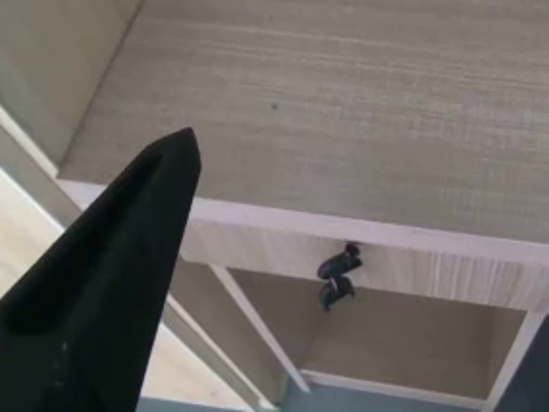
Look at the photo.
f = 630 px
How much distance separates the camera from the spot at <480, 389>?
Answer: 79.9cm
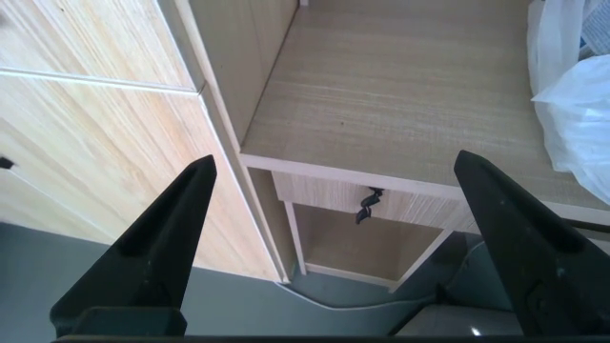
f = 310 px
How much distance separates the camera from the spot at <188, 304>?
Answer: 93.3cm
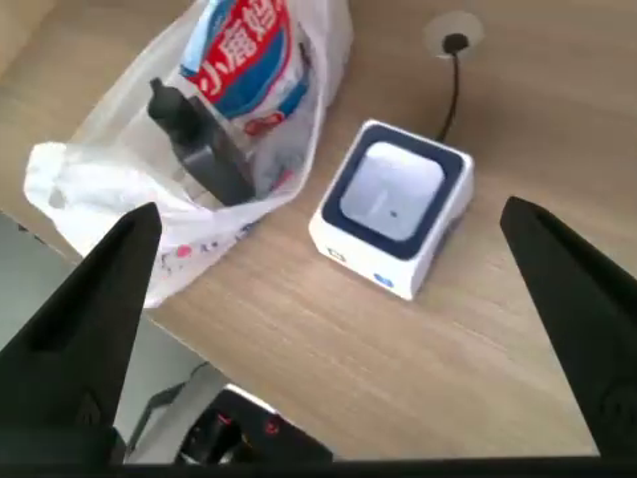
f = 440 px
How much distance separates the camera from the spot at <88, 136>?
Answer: 40.1cm
